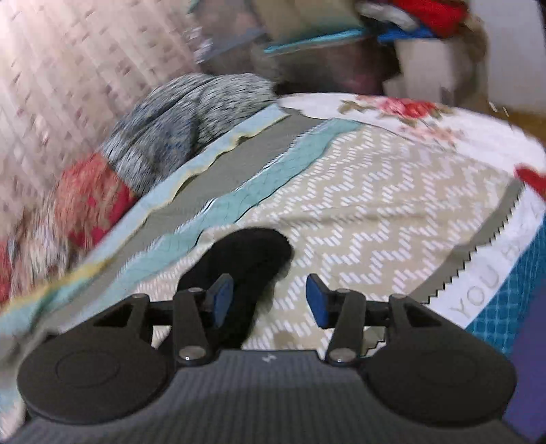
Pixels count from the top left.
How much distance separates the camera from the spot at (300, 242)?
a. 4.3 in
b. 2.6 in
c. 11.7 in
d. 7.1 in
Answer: c
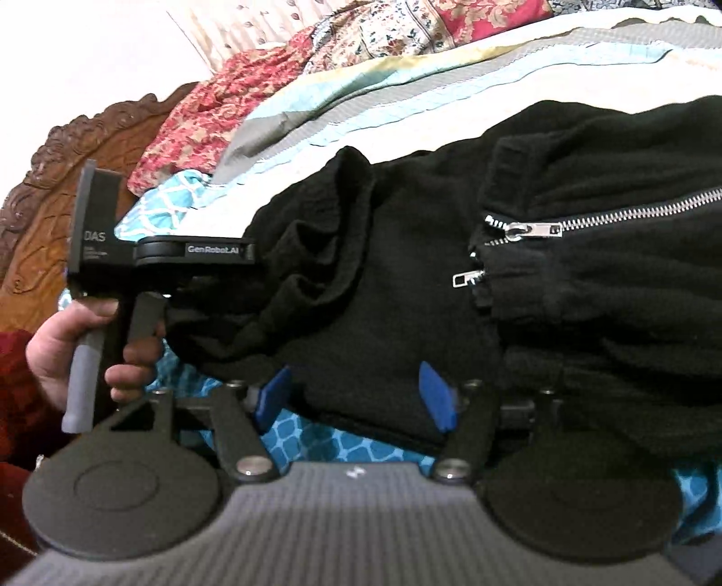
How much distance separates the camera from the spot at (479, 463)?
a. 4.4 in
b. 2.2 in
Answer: b
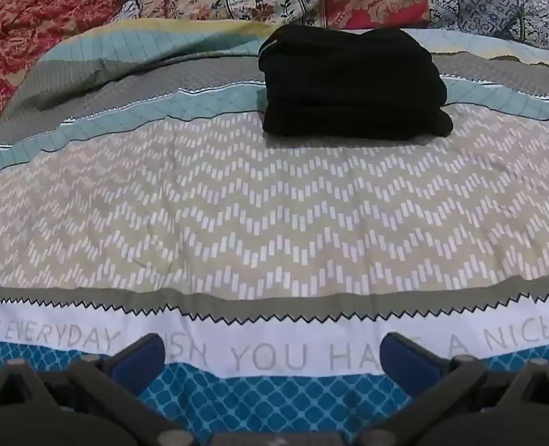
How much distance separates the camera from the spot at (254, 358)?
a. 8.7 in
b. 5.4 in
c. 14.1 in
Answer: a
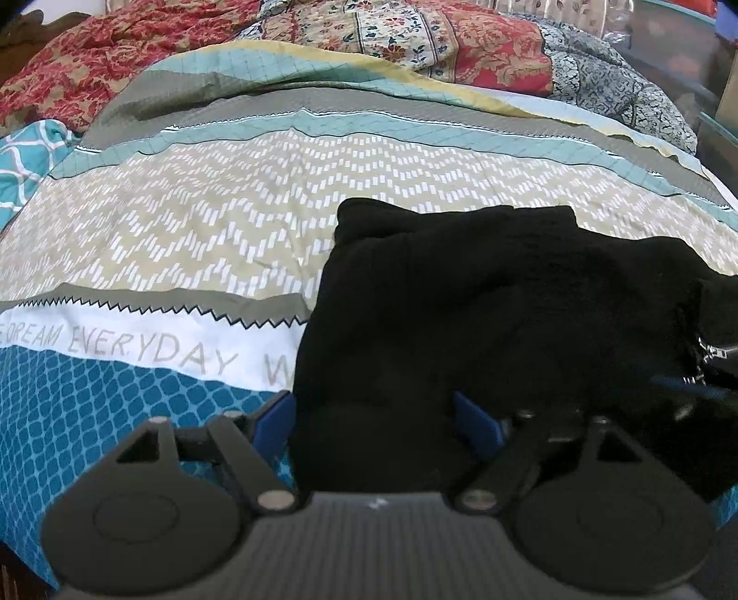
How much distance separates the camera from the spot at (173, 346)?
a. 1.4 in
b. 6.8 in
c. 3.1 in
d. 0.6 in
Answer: b
